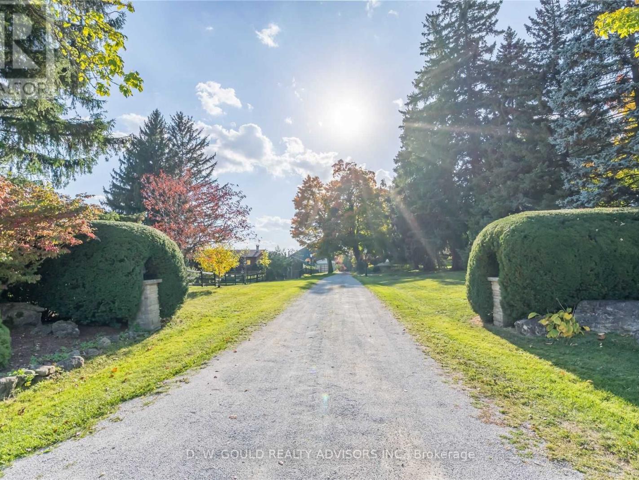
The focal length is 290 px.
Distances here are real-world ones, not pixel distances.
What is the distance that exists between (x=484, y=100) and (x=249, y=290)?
19572mm

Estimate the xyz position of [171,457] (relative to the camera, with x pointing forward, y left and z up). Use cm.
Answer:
(243, 122, -180)

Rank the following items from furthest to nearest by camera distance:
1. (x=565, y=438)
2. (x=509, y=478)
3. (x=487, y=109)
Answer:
(x=487, y=109), (x=565, y=438), (x=509, y=478)

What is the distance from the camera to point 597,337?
15.1 ft

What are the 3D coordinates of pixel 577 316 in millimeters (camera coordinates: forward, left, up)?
(5030, -4703, -1396)

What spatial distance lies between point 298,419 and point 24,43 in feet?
38.9

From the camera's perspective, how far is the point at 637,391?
3032 millimetres

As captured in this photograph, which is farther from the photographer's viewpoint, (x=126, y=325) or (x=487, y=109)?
(x=487, y=109)

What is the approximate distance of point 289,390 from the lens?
3584 millimetres

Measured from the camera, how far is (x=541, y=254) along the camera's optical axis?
17.5 ft

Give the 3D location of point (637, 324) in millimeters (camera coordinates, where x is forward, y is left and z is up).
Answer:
(4526, -5257, -1401)

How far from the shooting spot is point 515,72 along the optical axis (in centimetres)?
1700

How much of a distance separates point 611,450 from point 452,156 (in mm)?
22941

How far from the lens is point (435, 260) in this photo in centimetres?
2567

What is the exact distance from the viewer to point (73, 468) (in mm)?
2342

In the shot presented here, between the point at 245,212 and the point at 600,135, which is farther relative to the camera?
the point at 245,212

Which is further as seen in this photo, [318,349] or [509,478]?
[318,349]

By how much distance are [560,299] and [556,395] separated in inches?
116

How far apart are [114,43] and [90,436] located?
4.72 m

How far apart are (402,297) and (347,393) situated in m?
8.10

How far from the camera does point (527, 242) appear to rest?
5.46 m

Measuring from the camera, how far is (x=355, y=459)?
231 centimetres

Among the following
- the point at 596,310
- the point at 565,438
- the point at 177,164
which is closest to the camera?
the point at 565,438
